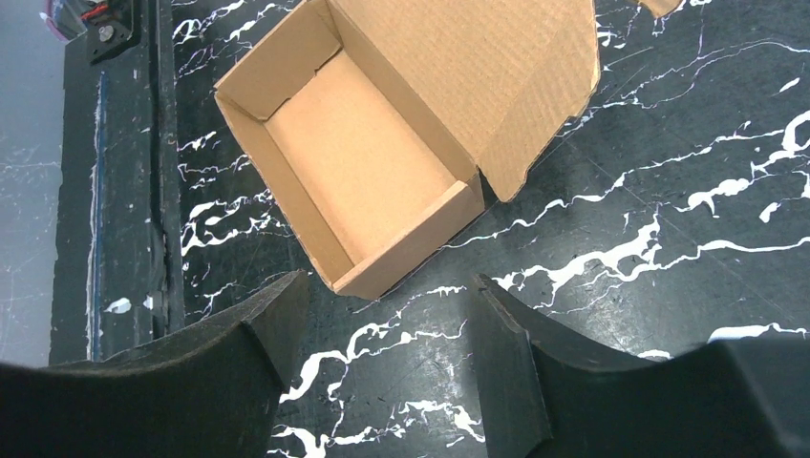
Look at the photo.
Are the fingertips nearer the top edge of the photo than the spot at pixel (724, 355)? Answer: Yes.
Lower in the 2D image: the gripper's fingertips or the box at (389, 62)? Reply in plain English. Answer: In the 2D image, the gripper's fingertips appear lower than the box at (389, 62).
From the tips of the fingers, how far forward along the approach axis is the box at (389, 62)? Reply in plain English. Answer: 14.9 centimeters along the approach axis.
